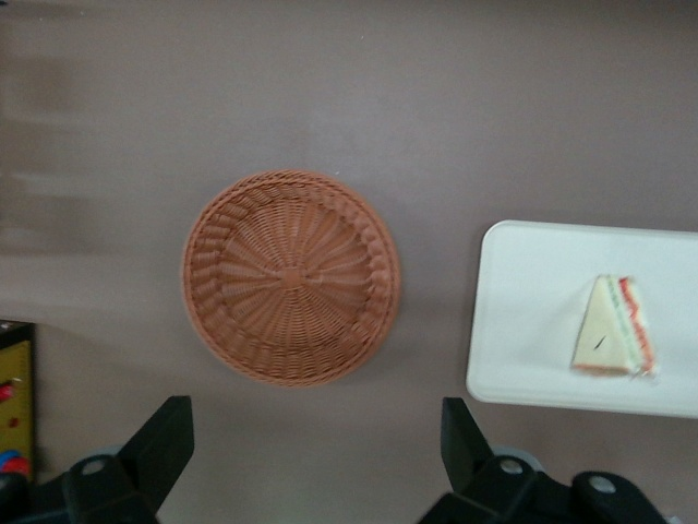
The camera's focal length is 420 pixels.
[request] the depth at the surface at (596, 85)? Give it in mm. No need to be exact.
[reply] 563
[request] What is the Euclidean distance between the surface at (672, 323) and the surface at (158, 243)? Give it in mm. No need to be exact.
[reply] 750
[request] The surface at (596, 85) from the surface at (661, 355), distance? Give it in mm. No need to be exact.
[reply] 392
